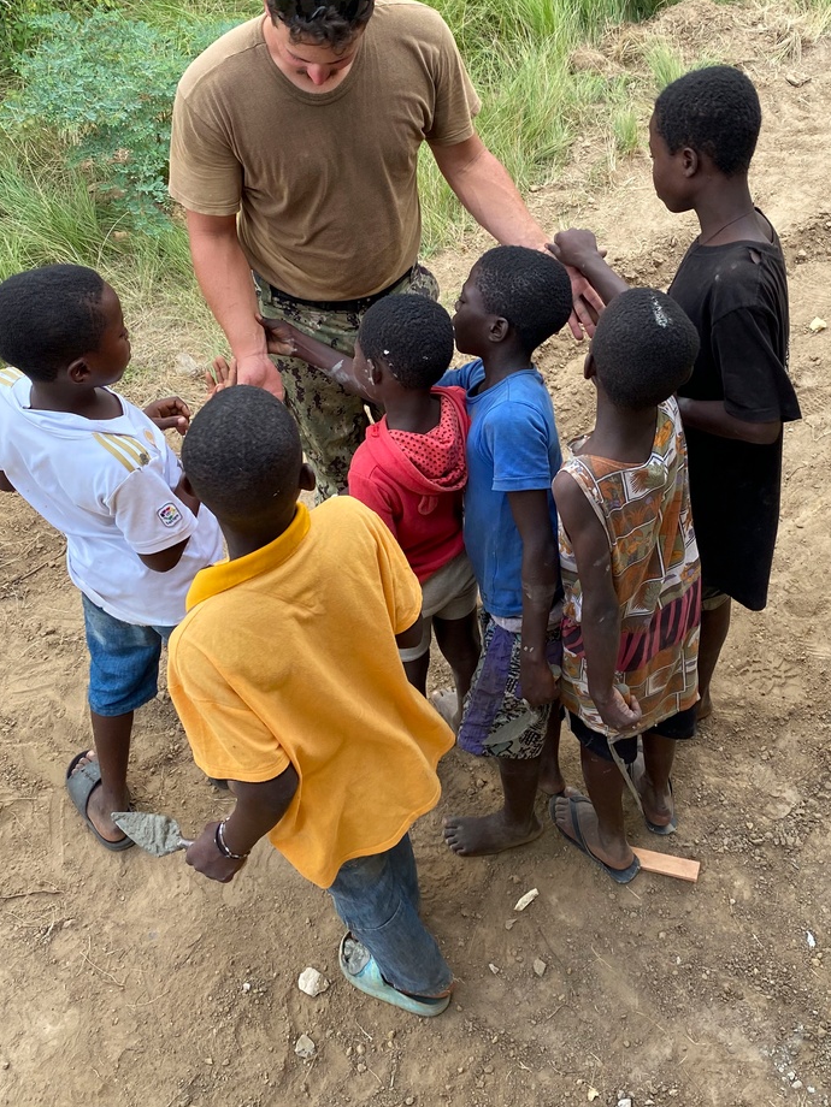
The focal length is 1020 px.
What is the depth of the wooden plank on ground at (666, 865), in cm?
242.0
